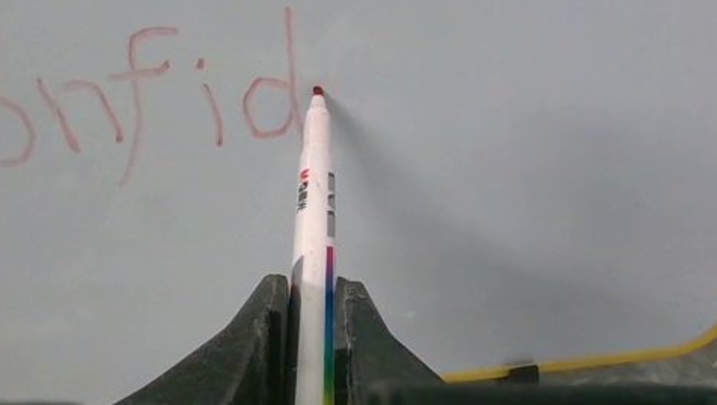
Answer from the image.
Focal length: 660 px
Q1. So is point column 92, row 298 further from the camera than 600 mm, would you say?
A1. no

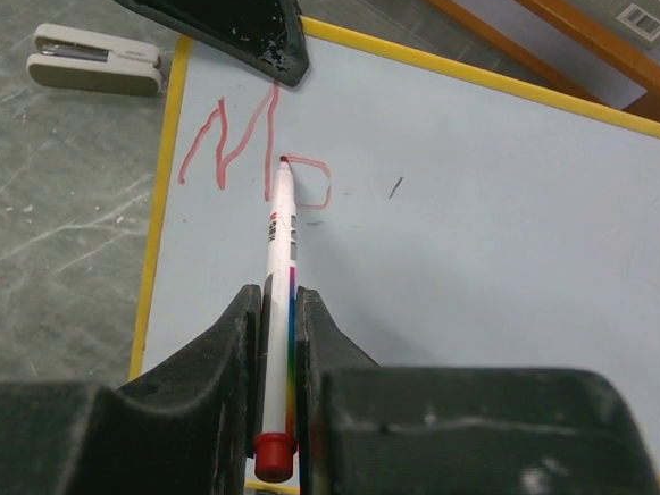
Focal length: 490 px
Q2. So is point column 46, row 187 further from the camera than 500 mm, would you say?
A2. no

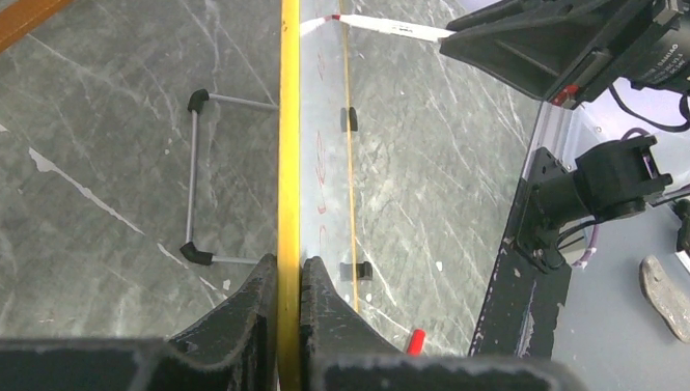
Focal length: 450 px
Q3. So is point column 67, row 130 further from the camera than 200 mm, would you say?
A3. yes

